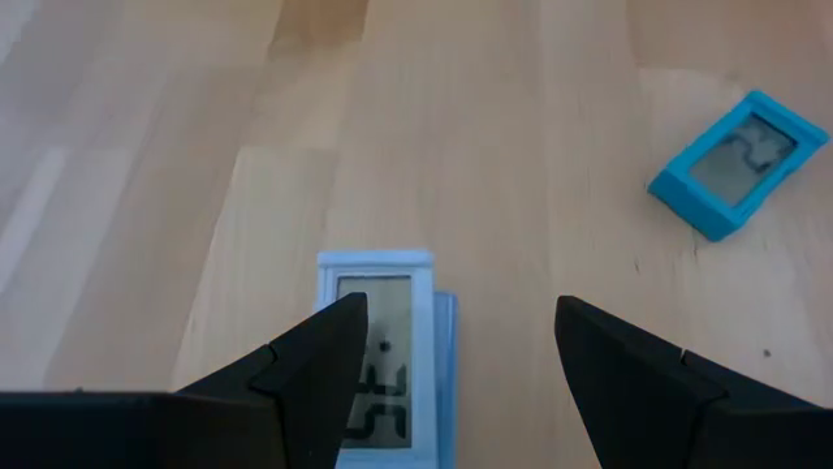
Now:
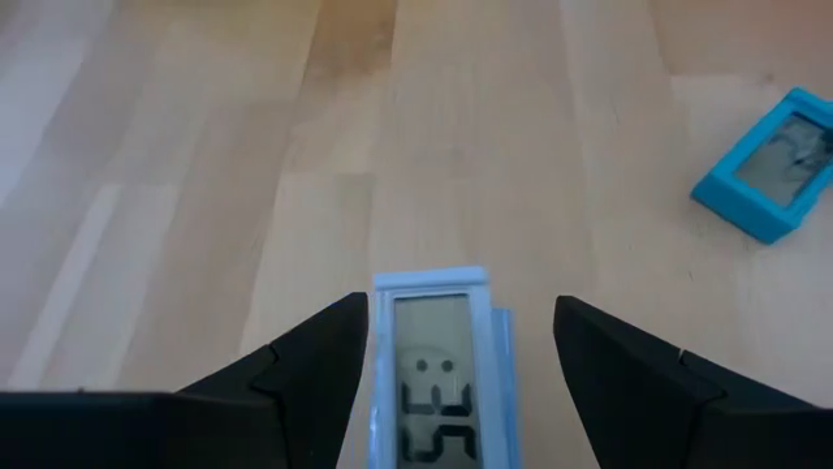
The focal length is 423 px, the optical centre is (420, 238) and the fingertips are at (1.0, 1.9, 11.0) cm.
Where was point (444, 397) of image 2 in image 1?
[379, 377]
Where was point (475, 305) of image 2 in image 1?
[417, 287]
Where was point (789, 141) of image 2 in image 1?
[744, 141]
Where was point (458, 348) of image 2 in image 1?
[397, 329]
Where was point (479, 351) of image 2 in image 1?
[417, 333]
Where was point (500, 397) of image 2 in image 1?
[435, 380]
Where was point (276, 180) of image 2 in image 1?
[236, 152]
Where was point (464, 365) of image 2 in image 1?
[401, 346]
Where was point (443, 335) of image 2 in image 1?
[383, 315]
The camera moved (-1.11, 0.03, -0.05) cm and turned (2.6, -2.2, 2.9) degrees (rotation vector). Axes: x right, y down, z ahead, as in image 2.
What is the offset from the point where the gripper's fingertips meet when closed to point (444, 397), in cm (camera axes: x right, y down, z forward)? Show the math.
Same point in image 1: (379, 377)
Lens distortion: small
Without the rotation = (379, 377) rotated by (-2.6, 2.2, -2.9) degrees = (402, 400)
Parallax in x = 402 - 444 = -42 px
Pixels from centre = 402 - 420 = -18 px
Depth = (focal length * move right - pixels from centre * move ahead) / parallax = (423 * (-1.11) - (-18) * (-0.05)) / (-42) = (-469.53 - 0.9) / (-42) = -470.43 / (-42) = 11.2 cm
Right of the camera = (x - centre x) * depth / focal length = (444 - 420) * 11.2 / 423 = 0.6 cm
Down from the camera = (y - centre y) * depth / focal length = (397 - 238) * 11.2 / 423 = 4.2 cm
Offset = (right, down, depth) - fingertips = (0.6, 4.2, 11.2) - (1.0, 1.9, 11.0) = (-0.4, 2.3, 0.2) cm
If I closed now, would that point be between the fingertips? no
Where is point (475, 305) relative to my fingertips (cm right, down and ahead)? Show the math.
Same point in image 1: (417, 287)
Lens distortion: small
Without the rotation = (417, 287) rotated by (-2.6, 2.2, -2.9) degrees = (436, 306)
Parallax in x = 436 - 475 = -39 px
Pixels from centre = 436 - 420 = 16 px
Depth = (focal length * move right - pixels from centre * move ahead) / parallax = (423 * (-1.11) - 16 * (-0.05)) / (-39) = (-469.53 - (-0.8)) / (-39) = -468.73 / (-39) = 12.0 cm
Right of the camera = (x - centre x) * depth / focal length = (475 - 420) * 12.0 / 423 = 1.6 cm
Down from the camera = (y - centre y) * depth / focal length = (305 - 238) * 12.0 / 423 = 1.9 cm
Offset = (right, down, depth) - fingertips = (1.6, 1.9, 12.0) - (1.0, 1.9, 11.0) = (0.6, 0.0, 1.0) cm
If I closed now, would that point be between the fingertips? maybe
